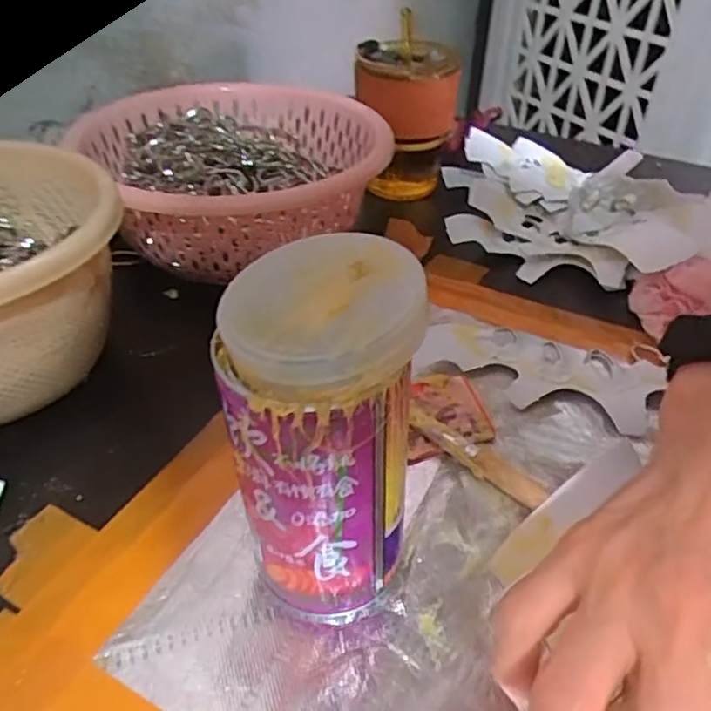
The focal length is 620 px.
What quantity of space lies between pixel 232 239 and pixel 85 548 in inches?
8.33

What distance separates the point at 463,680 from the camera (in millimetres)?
237

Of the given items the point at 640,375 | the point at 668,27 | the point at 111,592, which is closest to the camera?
the point at 111,592

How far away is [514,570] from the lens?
0.898ft

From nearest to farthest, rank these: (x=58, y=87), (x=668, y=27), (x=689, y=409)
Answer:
(x=689, y=409) → (x=58, y=87) → (x=668, y=27)

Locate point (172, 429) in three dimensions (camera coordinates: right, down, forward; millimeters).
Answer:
(-105, 43, 357)

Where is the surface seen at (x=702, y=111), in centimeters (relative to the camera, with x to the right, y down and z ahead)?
(38.9, -27.3, 69.7)

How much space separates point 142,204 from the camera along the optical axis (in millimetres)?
376

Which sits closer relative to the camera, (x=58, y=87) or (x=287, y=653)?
(x=287, y=653)

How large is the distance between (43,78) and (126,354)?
22.4 centimetres

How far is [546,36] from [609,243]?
1.640ft

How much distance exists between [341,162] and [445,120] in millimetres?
91

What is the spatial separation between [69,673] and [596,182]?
1.498 feet

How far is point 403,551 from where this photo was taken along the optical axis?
27.8 centimetres

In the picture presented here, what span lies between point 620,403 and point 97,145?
411 mm

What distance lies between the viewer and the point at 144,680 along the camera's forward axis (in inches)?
9.13

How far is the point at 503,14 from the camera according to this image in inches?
35.52

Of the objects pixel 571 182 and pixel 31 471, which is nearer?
pixel 31 471

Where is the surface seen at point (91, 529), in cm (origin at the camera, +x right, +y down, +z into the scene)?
(-12.3, 8.1, 28.9)

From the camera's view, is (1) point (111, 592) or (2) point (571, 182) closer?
(1) point (111, 592)

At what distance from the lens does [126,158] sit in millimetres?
501

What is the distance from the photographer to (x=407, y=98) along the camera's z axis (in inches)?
19.32

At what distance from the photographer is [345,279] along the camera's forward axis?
0.675 ft
